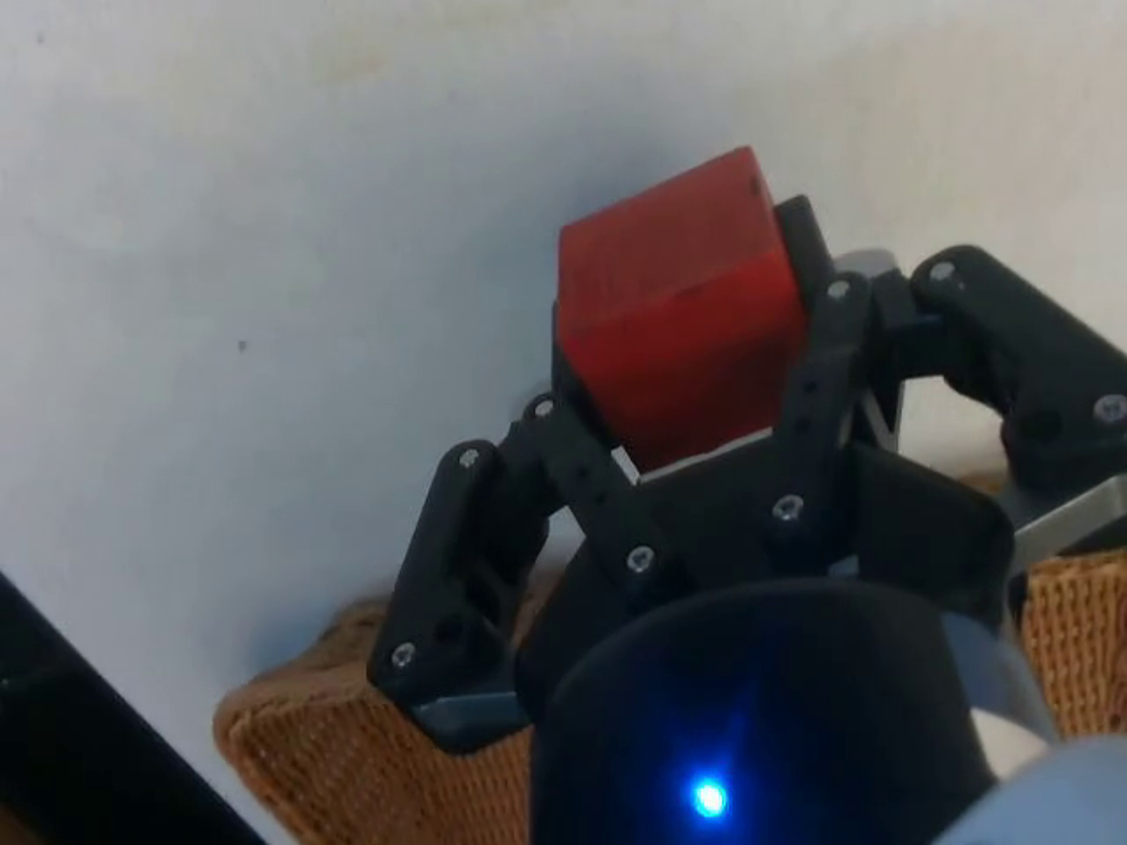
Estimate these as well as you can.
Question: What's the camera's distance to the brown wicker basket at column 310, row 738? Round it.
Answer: 0.47 m

